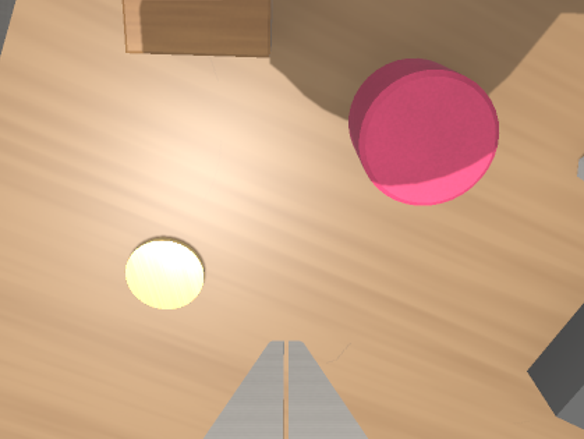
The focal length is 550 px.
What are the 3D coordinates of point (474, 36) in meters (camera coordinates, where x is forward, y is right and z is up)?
(0.153, 0.052, 0.052)

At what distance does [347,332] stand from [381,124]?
0.273 ft

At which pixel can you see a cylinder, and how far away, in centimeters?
[423, 131], 13.7 centimeters

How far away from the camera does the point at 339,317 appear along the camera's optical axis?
18.8 centimetres

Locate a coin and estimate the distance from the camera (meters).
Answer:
(165, 273), 0.178 meters

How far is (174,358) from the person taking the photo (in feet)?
0.636

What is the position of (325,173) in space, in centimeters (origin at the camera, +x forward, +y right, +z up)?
(16.8, 1.0, 1.4)

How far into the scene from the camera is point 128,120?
160 millimetres

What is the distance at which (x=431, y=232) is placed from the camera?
177 millimetres

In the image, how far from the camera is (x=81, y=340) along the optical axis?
19.0cm

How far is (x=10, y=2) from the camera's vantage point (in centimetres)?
14.7

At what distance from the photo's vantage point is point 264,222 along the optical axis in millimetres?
174

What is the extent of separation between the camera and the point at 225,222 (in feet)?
0.570
